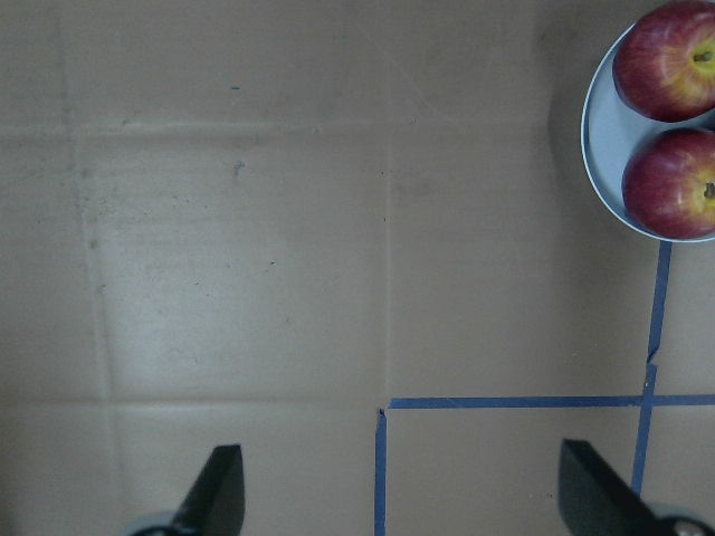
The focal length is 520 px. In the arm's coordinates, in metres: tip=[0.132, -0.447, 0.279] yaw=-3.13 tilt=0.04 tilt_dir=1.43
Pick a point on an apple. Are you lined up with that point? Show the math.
Apple: pixel (668, 173)
Going straight down, the gripper lands at: (376, 287)
Offset right in the picture ≈ 0.201 m
Offset up in the picture ≈ 0.089 m
Picture right, in the arm's axes = (cos(yaw), sin(yaw)) = (cos(-3.13), sin(-3.13)) = (-1.000, -0.012)
Picture up, in the arm's axes = (-sin(yaw), cos(yaw)) = (0.012, -1.000)
Move = offset right × picture right + offset up × picture up = 0.201 × (-1.000, -0.012) + 0.089 × (0.012, -1.000) = (-0.200, -0.091) m
Target = tip + move = (0.132, -0.447) + (-0.200, -0.091) = (-0.068, -0.538) m
Distance to move = √((-0.200)² + (-0.091)²) = 0.220 m
Lined up (within 0.02 m)? 0.220 ≥ 0.02, so no
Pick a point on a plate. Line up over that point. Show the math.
Plate: pixel (615, 128)
Going straight down, the gripper lands at: (376, 287)
Offset right in the picture ≈ 0.187 m
Offset up in the picture ≈ 0.125 m
Picture right, in the arm's axes = (cos(yaw), sin(yaw)) = (cos(-3.13), sin(-3.13)) = (-1.000, -0.012)
Picture up, in the arm's axes = (-sin(yaw), cos(yaw)) = (0.012, -1.000)
Move = offset right × picture right + offset up × picture up = 0.187 × (-1.000, -0.012) + 0.125 × (0.012, -1.000) = (-0.185, -0.127) m
Target = tip + move = (0.132, -0.447) + (-0.185, -0.127) = (-0.053, -0.574) m
Distance to move = √((-0.185)² + (-0.127)²) = 0.224 m
Already lined up (within 0.02 m)? 0.224 ≥ 0.02, so no
